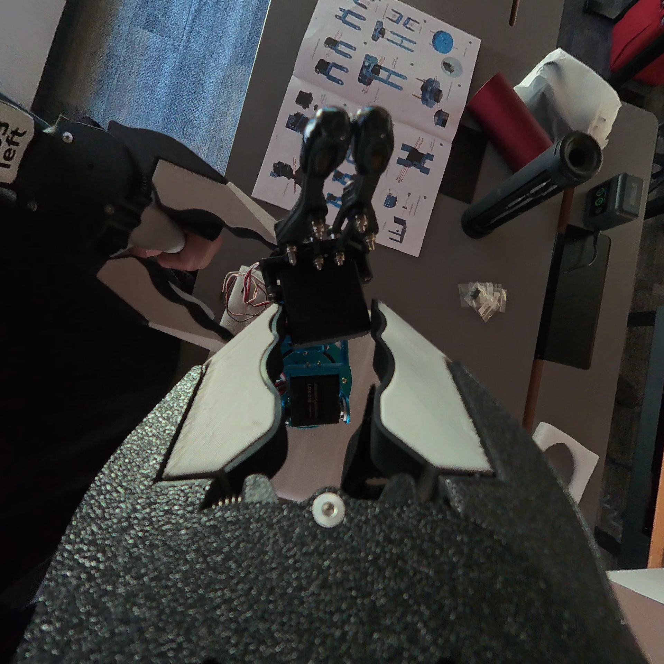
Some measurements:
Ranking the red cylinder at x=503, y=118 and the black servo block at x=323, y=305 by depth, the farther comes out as the red cylinder.
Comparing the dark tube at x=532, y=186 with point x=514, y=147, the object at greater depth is point x=514, y=147.
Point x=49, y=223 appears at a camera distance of 15.8 centimeters.
